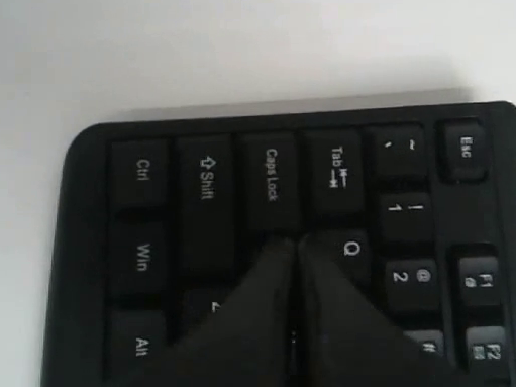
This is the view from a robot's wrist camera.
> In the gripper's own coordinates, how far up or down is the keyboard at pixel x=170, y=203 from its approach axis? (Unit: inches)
0.5 inches up
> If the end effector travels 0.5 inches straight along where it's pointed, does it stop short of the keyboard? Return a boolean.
true
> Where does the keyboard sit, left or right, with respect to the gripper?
left
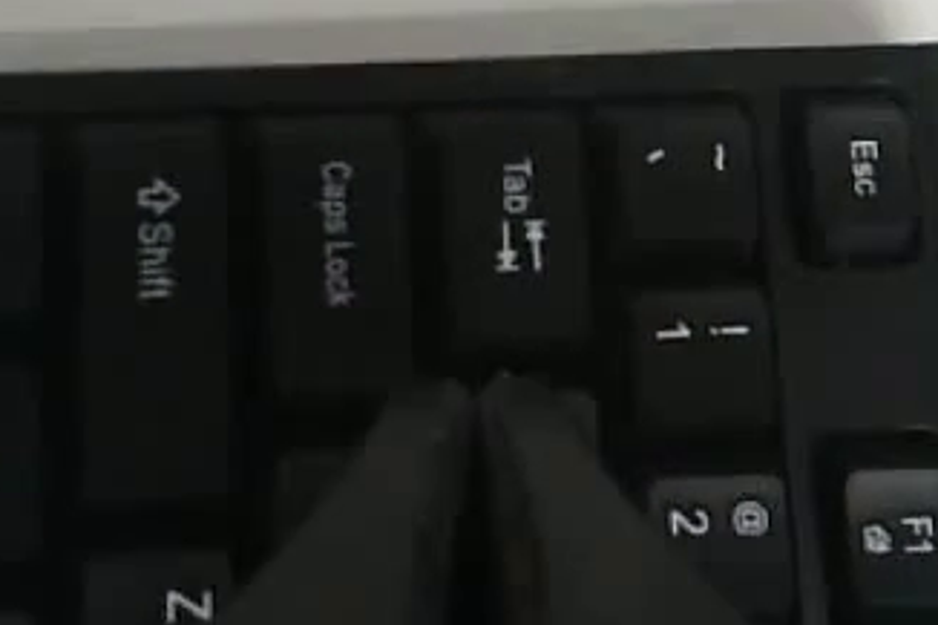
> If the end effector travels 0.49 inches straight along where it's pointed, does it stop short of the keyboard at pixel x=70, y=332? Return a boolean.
true
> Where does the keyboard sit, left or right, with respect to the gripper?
left
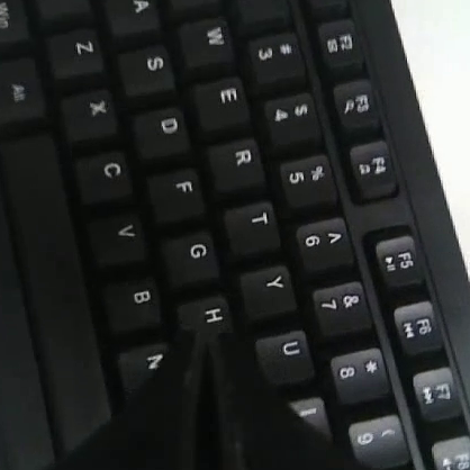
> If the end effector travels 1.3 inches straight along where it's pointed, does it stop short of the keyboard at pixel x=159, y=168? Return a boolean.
true
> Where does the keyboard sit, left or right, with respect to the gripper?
left
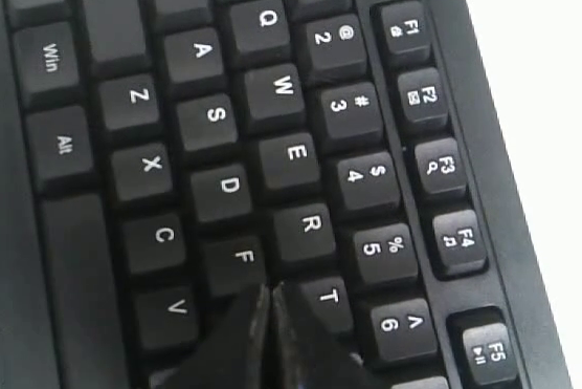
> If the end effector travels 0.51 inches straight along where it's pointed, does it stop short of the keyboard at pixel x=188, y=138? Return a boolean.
true
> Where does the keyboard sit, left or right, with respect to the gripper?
left
